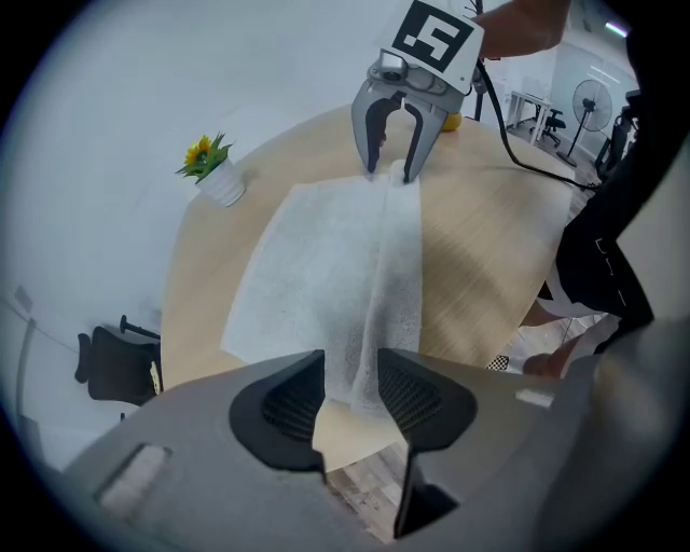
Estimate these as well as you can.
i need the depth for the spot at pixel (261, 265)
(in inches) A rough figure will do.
Approximately 8 in.
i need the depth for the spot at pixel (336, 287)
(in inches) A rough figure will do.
Approximately 7 in.
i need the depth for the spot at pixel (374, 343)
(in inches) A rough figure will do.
Approximately 5 in.
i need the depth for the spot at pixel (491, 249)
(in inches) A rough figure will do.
Approximately 6 in.
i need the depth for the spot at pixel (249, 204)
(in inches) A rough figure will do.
Approximately 13 in.
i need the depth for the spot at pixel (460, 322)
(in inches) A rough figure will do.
Approximately 5 in.
